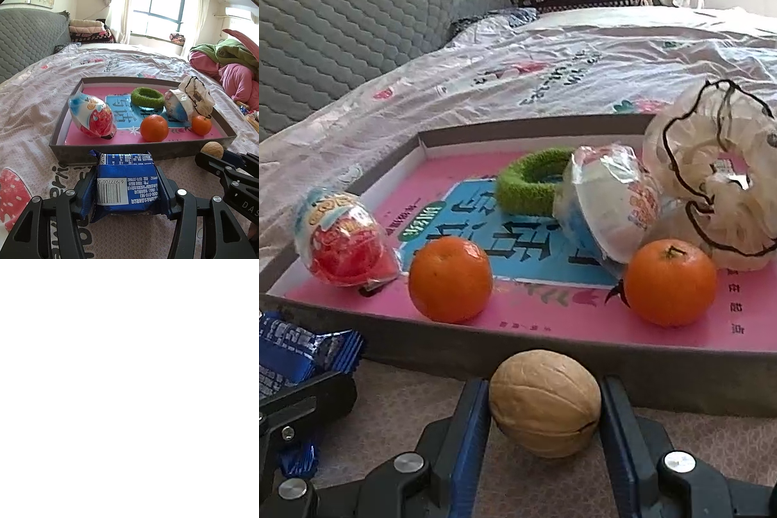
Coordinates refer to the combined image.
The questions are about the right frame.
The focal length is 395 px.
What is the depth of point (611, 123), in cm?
29.1
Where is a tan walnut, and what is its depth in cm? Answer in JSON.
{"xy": [546, 402], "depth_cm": 10.2}
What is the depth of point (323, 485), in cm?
12.5
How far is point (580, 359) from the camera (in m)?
0.127
